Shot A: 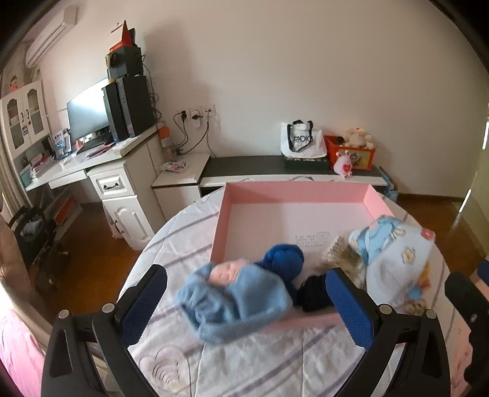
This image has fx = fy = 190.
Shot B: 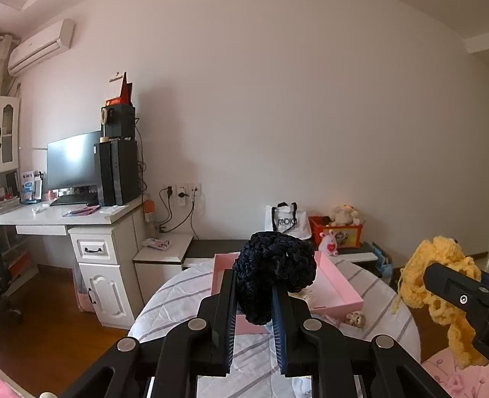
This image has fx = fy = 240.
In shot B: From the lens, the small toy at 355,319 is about 36 centimetres away.
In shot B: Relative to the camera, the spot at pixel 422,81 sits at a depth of 158 centimetres.
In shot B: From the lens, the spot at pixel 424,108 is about 164 centimetres away.
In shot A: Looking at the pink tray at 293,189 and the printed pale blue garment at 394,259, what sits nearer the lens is the printed pale blue garment.
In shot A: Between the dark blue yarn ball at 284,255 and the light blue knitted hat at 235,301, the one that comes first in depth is the light blue knitted hat.
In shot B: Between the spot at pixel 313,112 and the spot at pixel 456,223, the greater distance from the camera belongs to the spot at pixel 456,223.
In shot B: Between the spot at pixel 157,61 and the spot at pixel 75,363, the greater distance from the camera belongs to the spot at pixel 157,61.
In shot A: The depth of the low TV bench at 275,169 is 117 centimetres.
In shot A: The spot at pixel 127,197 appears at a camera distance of 92 centimetres.
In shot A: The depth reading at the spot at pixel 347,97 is 102 centimetres.
